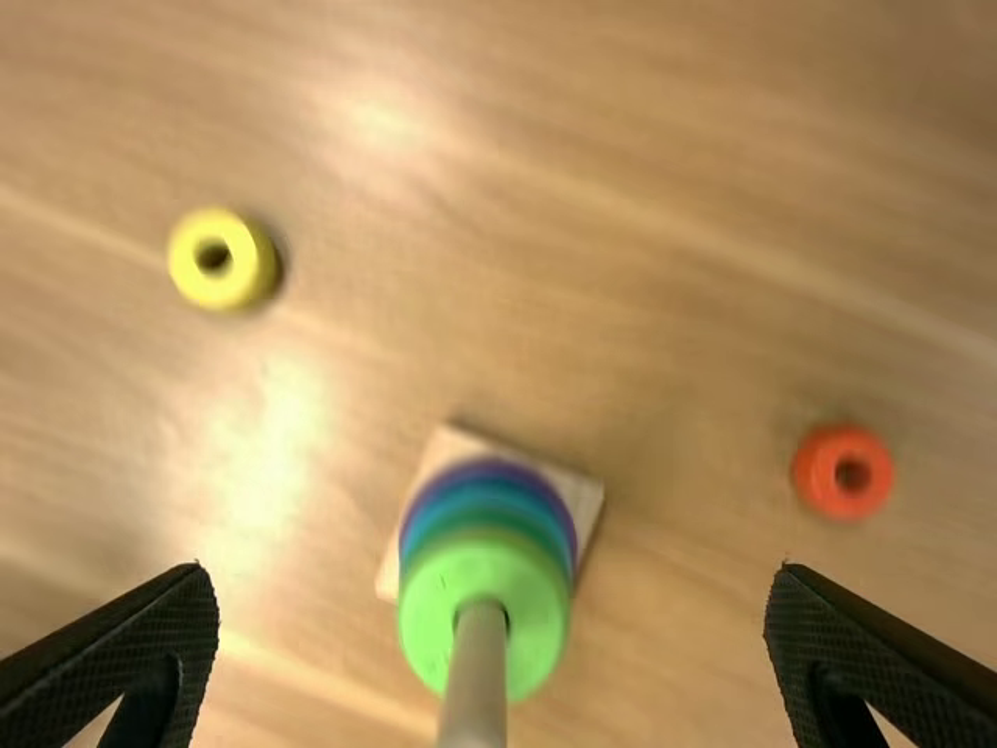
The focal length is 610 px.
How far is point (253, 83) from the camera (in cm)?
30.1
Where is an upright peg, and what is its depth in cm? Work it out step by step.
Location: (475, 680)
Endpoints: (449, 673), (505, 673)
Apparent span = 505 - 449 = 56 px
Physical span ≈ 1.4 cm
Depth = focal length · physical span / apparent span = 610 · 1.4 / 56 = 15.2 cm
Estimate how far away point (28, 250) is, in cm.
30.4
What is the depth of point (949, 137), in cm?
29.2
